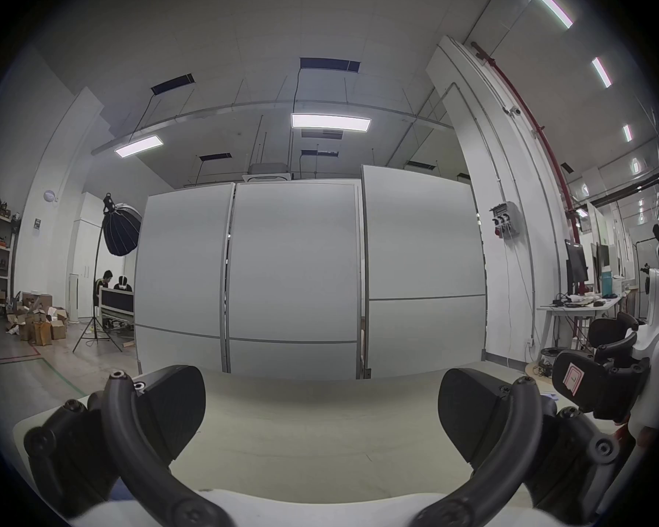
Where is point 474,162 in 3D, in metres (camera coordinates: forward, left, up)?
(2.324, -2.089, 1.466)

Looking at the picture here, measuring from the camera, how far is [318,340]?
1.40 metres

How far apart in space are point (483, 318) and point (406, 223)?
113.3cm

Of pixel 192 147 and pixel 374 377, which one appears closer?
pixel 374 377

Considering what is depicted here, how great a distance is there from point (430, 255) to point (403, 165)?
570.1 cm

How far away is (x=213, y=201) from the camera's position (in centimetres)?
148.4

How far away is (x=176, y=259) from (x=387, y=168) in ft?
6.27

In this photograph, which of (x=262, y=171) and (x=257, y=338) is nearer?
(x=257, y=338)

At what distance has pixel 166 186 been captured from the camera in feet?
22.62

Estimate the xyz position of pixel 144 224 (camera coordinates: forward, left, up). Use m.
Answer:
(1.396, 1.684, 0.367)

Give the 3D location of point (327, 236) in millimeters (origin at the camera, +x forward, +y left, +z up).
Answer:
(1525, 12, 200)

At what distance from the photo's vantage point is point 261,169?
4.13 m

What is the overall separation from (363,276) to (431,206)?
869mm

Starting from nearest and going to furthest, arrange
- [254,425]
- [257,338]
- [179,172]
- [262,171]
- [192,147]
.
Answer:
1. [254,425]
2. [257,338]
3. [262,171]
4. [192,147]
5. [179,172]

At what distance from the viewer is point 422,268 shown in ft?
5.05

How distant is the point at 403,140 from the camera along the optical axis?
222.86 inches

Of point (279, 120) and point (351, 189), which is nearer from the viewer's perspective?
point (351, 189)

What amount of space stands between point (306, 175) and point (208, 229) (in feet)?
23.26

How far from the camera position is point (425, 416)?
0.59m

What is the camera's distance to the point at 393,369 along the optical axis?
139.5 cm

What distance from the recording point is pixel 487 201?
2.19m

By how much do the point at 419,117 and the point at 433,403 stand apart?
190.82 inches

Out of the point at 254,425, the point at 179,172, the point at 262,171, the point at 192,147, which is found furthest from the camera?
the point at 179,172
